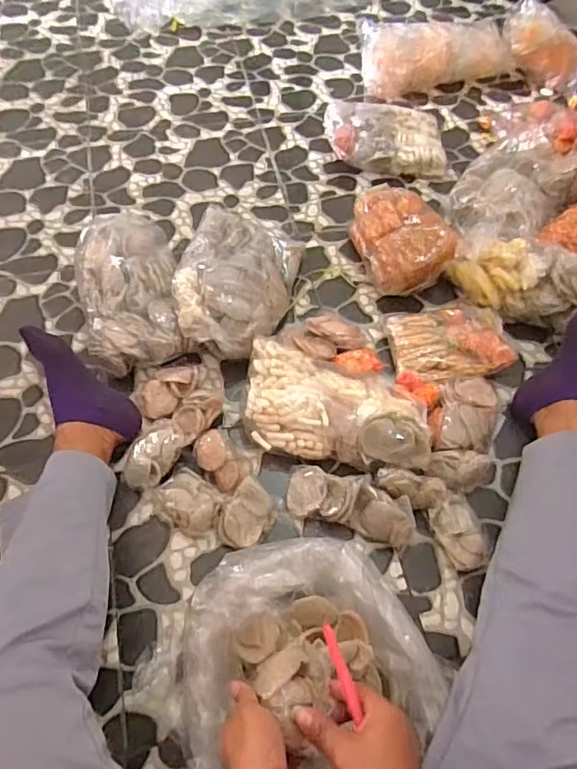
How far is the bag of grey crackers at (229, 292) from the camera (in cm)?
98.6
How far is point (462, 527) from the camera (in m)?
0.79
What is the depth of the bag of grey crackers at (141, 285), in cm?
96.3
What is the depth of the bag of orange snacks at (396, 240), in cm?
105.6
